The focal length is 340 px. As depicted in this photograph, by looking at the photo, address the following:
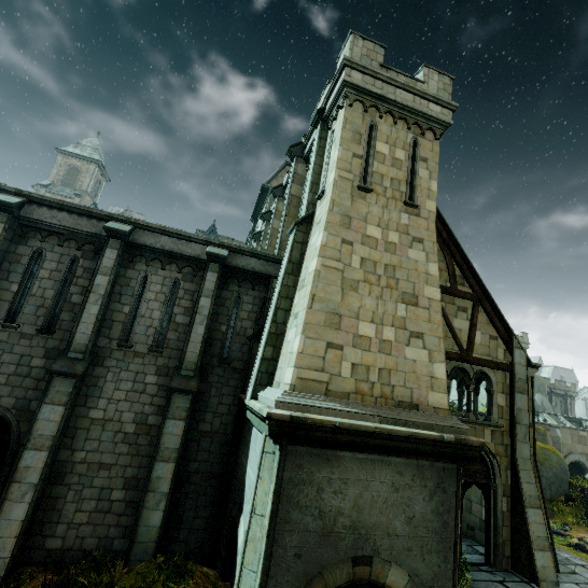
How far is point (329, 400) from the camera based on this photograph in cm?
793

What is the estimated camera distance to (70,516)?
1005 cm

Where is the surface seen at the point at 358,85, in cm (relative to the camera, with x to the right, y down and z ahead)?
(202, -654, 1048)

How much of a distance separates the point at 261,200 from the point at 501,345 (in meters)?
22.4

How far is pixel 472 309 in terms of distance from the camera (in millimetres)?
12819

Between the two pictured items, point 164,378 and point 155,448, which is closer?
point 155,448

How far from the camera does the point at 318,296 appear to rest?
872 centimetres

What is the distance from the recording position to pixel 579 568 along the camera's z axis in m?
12.0

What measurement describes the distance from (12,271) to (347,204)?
10527 mm

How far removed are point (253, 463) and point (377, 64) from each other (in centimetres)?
1249

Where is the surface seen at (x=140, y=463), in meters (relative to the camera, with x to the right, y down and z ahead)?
(-4.59, 5.08, 10.81)

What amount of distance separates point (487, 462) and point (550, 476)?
18765mm

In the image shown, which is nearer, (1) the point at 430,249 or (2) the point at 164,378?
(1) the point at 430,249

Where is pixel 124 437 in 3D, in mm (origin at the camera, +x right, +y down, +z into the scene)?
(-5100, 4325, 10870)

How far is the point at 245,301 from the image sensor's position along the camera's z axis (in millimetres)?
12836

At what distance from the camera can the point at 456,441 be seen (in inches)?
312

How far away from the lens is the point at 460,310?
1272cm

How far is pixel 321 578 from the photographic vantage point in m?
6.87

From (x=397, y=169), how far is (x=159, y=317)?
362 inches

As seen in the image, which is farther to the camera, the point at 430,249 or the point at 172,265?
the point at 172,265

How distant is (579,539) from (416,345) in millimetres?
19873
